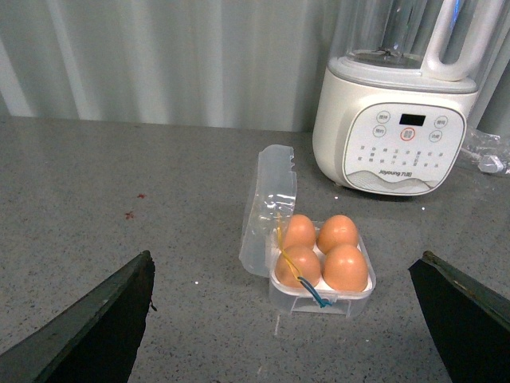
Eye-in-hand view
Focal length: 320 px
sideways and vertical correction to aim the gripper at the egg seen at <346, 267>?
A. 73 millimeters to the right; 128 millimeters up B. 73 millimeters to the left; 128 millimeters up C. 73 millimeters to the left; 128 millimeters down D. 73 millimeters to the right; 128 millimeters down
D

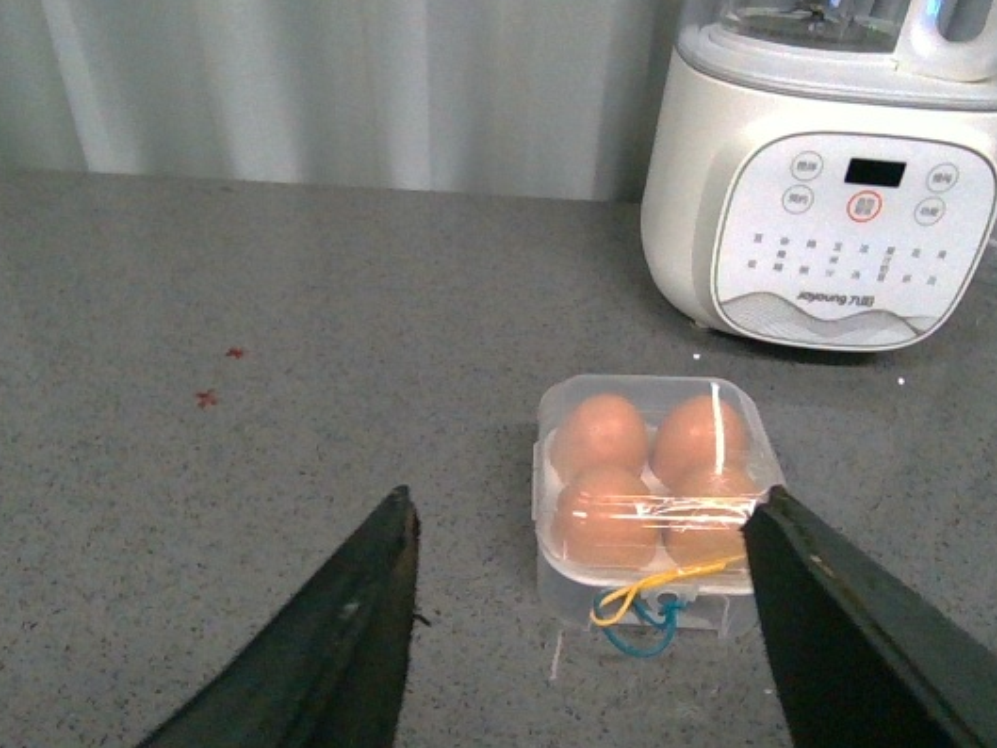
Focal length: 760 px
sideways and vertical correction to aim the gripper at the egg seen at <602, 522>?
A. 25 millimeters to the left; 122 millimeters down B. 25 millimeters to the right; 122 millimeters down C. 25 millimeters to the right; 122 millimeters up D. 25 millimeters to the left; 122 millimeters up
B

